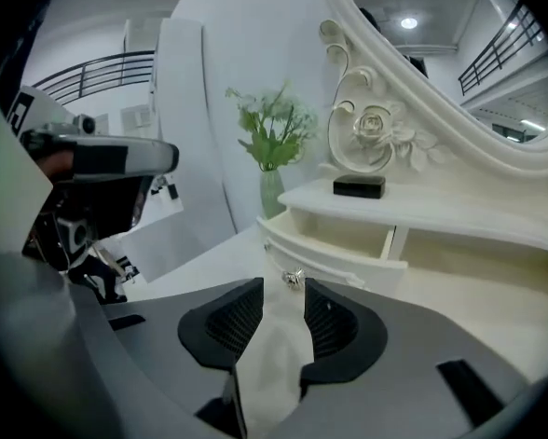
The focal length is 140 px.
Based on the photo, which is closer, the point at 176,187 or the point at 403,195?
the point at 403,195

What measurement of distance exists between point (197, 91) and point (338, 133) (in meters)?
0.78

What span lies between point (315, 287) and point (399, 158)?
23.1cm

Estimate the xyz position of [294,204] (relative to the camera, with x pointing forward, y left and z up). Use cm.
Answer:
(18.9, -2.7, 2.0)

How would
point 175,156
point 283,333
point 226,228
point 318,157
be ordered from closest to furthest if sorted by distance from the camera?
point 175,156
point 283,333
point 318,157
point 226,228

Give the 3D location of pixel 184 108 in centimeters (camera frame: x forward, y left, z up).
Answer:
(51.0, 44.4, 53.6)

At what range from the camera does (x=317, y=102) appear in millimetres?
244

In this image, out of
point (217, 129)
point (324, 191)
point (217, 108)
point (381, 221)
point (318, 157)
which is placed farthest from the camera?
point (217, 129)

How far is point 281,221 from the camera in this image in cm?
21.1

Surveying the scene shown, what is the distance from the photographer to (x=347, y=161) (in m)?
0.23

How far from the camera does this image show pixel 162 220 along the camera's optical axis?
0.58 metres

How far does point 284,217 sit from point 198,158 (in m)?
0.66

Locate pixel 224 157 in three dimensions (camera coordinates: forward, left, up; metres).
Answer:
(0.657, 0.255, 0.310)

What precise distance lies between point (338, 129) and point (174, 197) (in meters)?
1.23

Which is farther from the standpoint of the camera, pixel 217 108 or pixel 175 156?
pixel 217 108

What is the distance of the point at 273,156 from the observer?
9.74 inches

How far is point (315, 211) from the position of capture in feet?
0.54

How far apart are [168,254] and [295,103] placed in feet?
2.68

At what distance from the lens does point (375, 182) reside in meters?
0.14

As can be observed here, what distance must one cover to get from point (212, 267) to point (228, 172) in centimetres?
55.9

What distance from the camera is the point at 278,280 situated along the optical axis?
0.659ft

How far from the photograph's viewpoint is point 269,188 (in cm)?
27.6

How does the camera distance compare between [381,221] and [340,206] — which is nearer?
[381,221]
